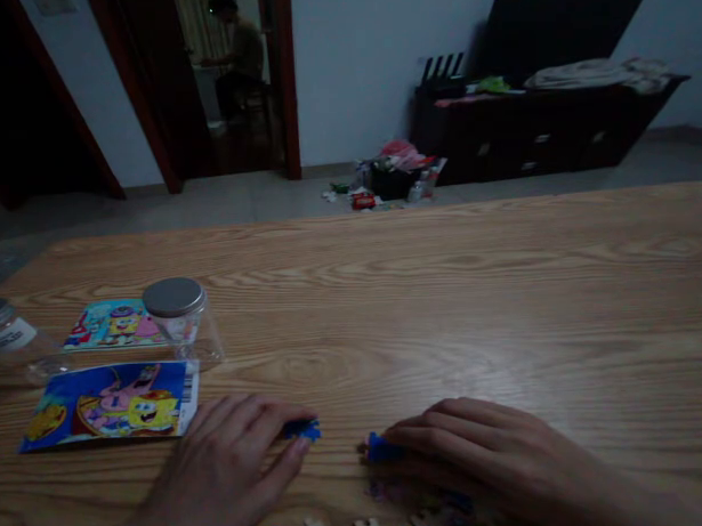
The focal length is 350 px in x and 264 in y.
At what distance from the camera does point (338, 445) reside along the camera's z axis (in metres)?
0.280

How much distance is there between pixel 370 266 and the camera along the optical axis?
0.514 metres

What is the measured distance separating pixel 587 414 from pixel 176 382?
36.7cm

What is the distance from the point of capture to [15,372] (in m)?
0.301

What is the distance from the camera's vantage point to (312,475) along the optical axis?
0.846 feet

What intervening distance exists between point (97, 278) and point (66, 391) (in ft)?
0.815

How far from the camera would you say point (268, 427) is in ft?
0.783

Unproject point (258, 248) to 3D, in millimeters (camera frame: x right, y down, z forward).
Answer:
(-147, -31, 550)

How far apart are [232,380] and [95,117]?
241.6 cm

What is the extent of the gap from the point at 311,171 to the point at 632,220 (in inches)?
89.41

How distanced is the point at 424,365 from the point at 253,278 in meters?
0.261

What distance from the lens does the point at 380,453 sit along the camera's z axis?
270 millimetres

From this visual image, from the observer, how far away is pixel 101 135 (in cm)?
192.8

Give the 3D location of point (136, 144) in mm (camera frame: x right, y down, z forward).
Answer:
(-1298, -968, 2027)

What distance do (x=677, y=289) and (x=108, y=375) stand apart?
640 millimetres

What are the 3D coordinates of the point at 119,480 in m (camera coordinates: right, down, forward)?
(-0.181, 0.230, 0.226)

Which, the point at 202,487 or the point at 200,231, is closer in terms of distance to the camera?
the point at 202,487

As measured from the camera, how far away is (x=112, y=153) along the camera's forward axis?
200.0 cm

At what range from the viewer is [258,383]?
33.0 centimetres
